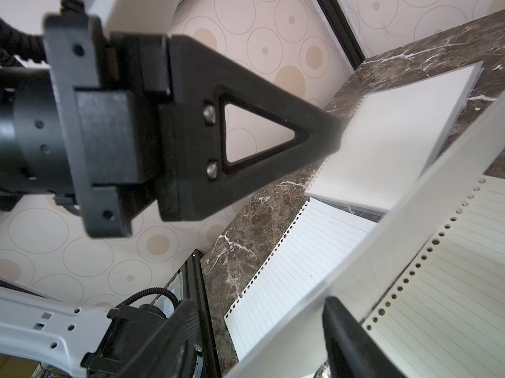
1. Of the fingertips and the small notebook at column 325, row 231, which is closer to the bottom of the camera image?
the fingertips
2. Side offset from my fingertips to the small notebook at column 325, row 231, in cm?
right: 9.9 centimeters
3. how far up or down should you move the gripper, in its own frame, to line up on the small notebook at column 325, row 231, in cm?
down: 11.4 centimeters
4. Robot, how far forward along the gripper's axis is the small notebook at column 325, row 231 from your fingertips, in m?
0.201 meters
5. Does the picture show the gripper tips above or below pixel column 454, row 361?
above
